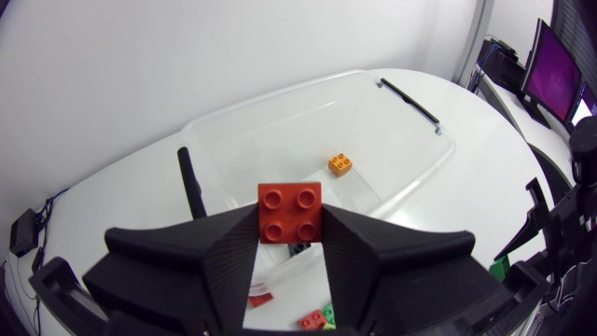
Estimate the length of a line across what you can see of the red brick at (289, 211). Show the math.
True span ~ 3.1 cm
Edges: (289, 182), (289, 244)
Span in the image = 244 - 182 = 62 px
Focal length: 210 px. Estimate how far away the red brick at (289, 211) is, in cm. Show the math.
Distance = focal length * true span / span in the image = 210 * 3.1 / 62 = 10.5 cm
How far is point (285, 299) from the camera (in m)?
0.246
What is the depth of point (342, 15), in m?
0.486
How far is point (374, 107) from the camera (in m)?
0.301
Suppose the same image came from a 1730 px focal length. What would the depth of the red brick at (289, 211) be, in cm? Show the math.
Distance = focal length * true span / span in the image = 1730 * 3.1 / 62 = 86.5 cm
